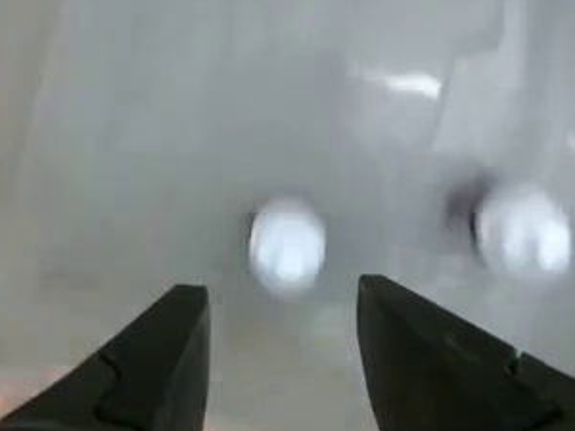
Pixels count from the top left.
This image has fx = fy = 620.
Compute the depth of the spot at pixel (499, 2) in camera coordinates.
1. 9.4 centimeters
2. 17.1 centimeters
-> 2
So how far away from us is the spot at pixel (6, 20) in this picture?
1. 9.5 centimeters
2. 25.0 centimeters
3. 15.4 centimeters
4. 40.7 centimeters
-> 3
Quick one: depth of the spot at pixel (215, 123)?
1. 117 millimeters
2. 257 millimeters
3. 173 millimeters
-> 3
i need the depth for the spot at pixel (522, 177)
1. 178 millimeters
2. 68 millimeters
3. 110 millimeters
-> 1
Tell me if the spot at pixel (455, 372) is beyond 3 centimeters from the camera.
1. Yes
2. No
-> 1
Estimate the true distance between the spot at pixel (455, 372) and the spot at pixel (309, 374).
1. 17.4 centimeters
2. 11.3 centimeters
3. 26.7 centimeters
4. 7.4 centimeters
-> 2
